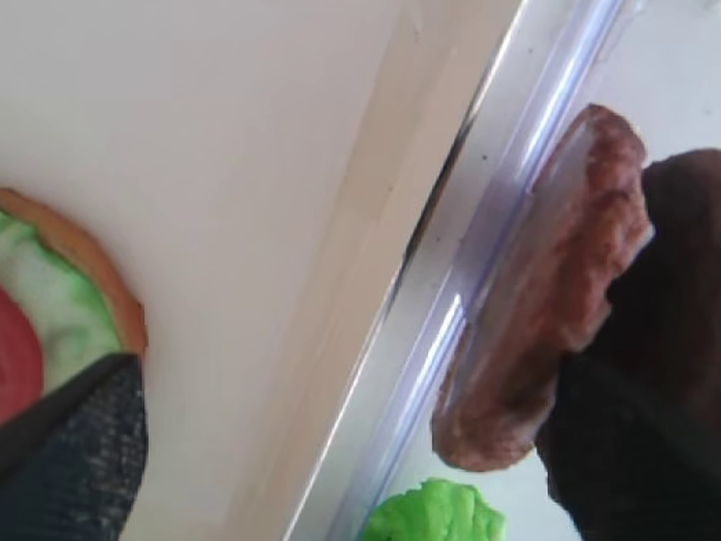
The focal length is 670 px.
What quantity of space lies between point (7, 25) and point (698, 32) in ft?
0.642

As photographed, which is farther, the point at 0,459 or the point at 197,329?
the point at 197,329

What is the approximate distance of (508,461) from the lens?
0.448 ft

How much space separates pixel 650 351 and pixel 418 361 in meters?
0.096

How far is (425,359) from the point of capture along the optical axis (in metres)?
0.227

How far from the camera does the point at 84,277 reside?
197 mm

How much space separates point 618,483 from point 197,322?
0.152 metres

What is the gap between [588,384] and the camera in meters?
0.107

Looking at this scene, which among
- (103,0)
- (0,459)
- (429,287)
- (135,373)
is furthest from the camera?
(429,287)

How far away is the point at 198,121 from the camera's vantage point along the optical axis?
0.199 metres

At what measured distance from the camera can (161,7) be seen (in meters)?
0.188

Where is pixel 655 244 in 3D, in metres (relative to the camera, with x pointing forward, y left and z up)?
(0.153, -0.066, 0.006)

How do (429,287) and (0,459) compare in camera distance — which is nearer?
(0,459)

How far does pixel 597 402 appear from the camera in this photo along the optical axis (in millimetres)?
104

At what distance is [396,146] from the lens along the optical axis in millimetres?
201

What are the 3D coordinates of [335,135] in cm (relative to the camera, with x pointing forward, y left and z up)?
(20.0, 0.8, 4.0)

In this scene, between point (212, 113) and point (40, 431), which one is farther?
point (212, 113)

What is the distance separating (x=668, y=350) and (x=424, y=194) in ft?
0.297

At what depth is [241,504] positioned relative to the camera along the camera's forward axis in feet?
0.802

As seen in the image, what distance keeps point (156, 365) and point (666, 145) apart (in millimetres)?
176

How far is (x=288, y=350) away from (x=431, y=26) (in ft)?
0.362

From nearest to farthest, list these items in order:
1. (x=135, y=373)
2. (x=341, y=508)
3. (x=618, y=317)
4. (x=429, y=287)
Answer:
1. (x=135, y=373)
2. (x=618, y=317)
3. (x=429, y=287)
4. (x=341, y=508)

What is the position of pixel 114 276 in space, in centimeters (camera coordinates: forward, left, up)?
(20.9, 7.7, -0.2)
